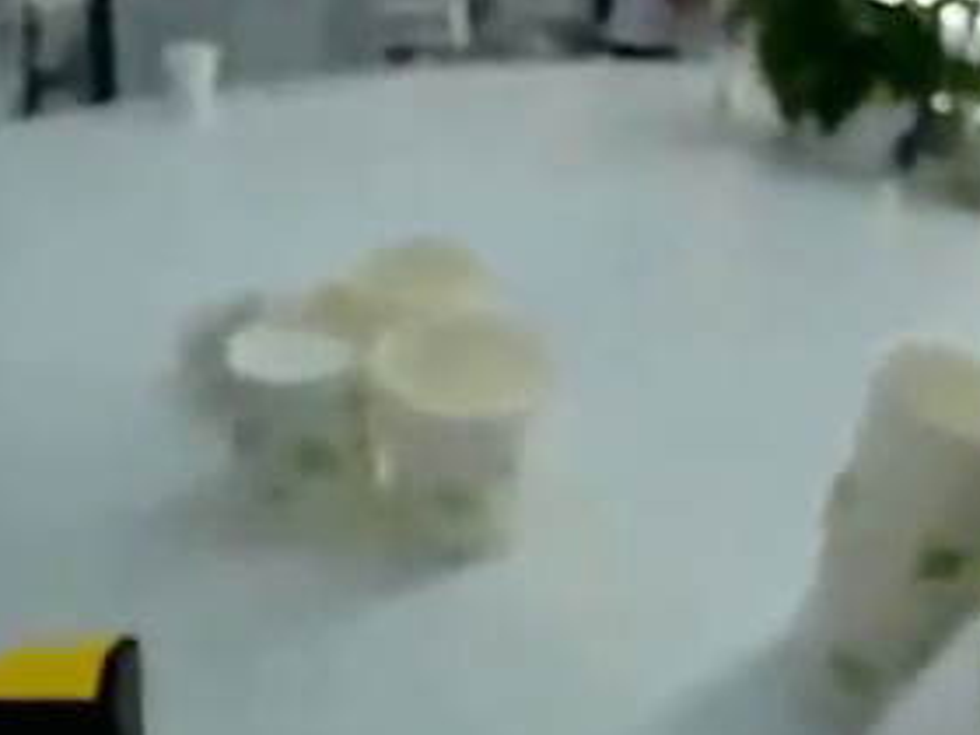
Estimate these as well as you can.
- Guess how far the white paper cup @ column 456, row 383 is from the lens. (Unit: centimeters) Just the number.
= 28.0
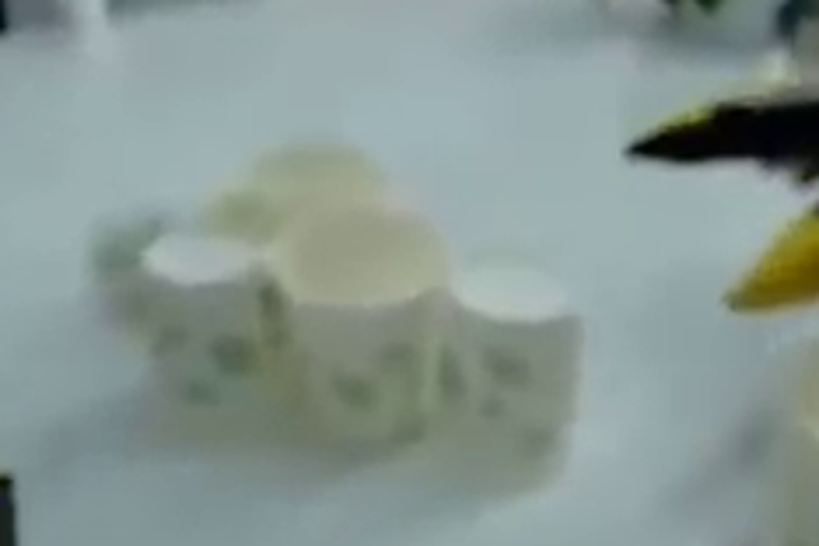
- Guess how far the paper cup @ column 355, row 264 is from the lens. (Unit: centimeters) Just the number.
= 29.8
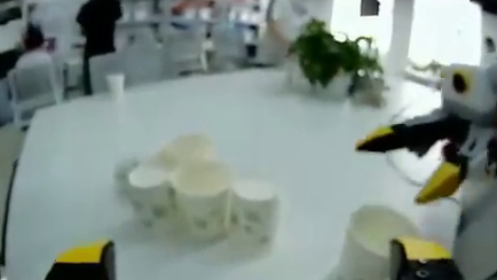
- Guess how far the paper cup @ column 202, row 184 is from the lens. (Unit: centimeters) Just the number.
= 27.1
